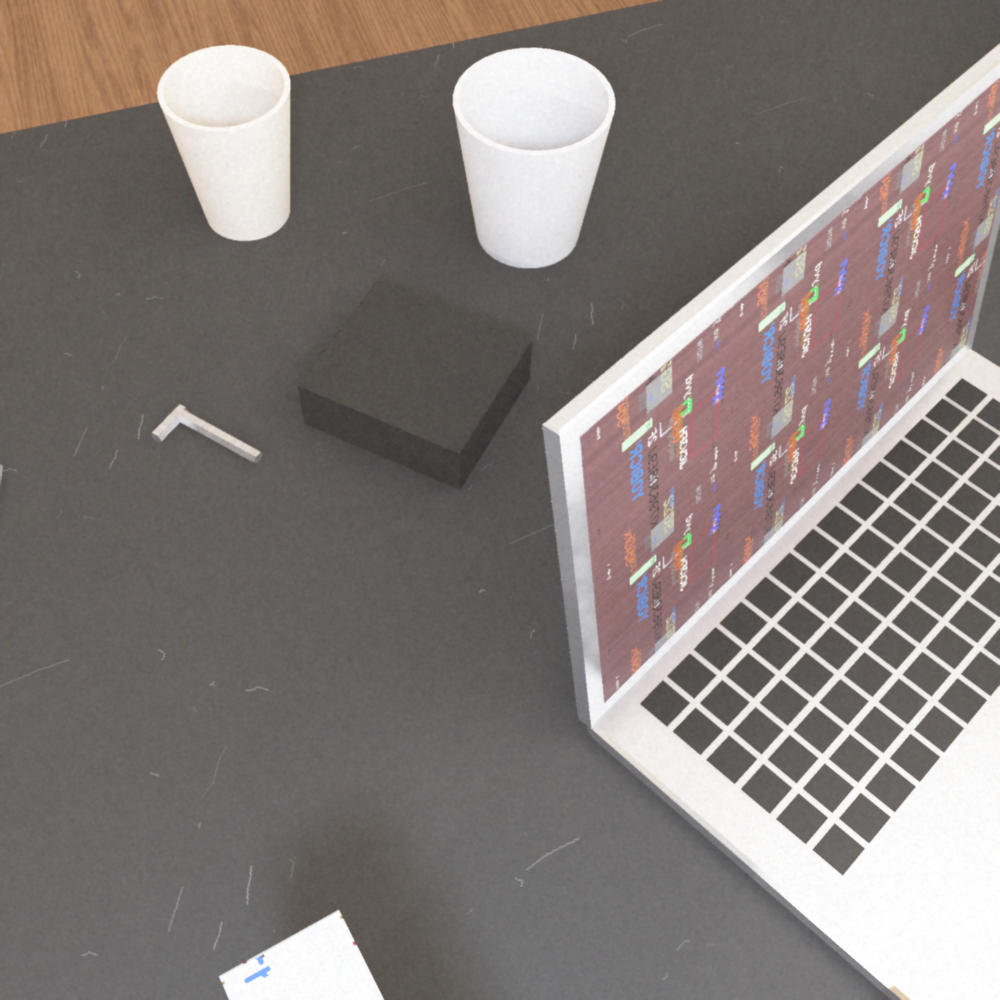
The distance from the camera to the spot at pixel (300, 874) is 0.542 meters.
Measured from the camera, the spot at pixel (618, 74) sits behind the spot at pixel (473, 853) by 0.287 meters.
When the laptop at (817, 557) and the spot at pixel (992, 302) are compared by camera distance, the farther is the spot at pixel (992, 302).
